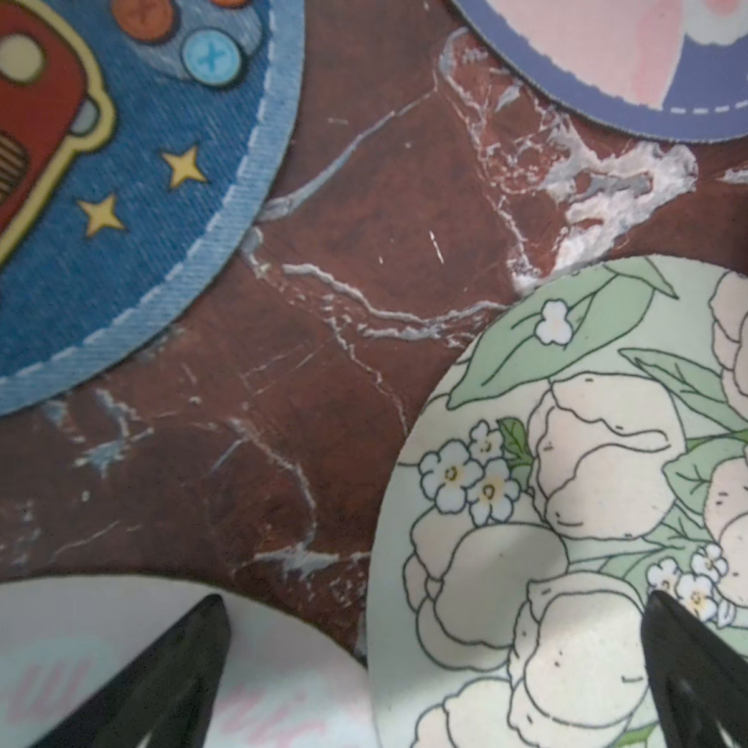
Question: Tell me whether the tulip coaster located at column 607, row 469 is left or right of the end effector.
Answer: right

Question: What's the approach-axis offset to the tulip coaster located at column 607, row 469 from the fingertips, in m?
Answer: 0.033

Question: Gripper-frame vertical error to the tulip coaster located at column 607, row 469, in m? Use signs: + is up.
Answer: +0.011

